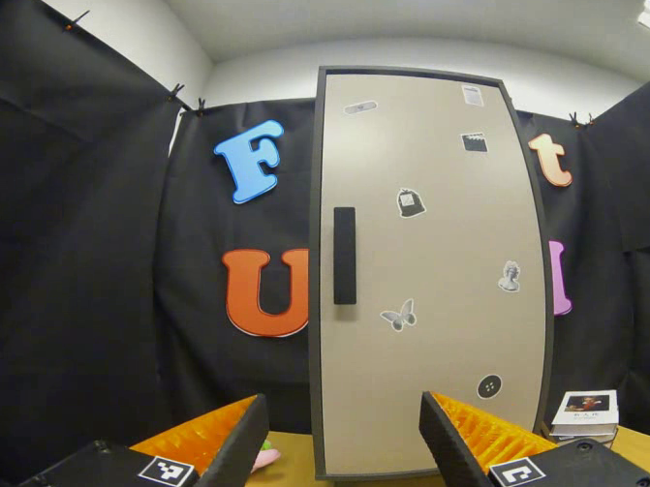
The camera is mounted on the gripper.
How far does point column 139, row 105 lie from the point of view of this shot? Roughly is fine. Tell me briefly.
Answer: It's 838 millimetres away.
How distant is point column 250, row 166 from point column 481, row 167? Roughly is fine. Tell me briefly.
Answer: My estimate is 814 millimetres.
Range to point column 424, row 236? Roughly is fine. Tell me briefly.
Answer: Maybe 432 millimetres.
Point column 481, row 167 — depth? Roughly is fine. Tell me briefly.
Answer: Roughly 452 millimetres from the viewpoint.
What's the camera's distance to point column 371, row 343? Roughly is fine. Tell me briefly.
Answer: I'd say 404 millimetres.
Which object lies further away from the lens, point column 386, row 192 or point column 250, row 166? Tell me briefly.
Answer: Looks like point column 250, row 166.
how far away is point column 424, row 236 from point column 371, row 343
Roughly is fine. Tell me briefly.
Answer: Estimated: 189 millimetres.
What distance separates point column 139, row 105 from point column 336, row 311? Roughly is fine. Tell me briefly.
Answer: The distance is about 1032 millimetres.
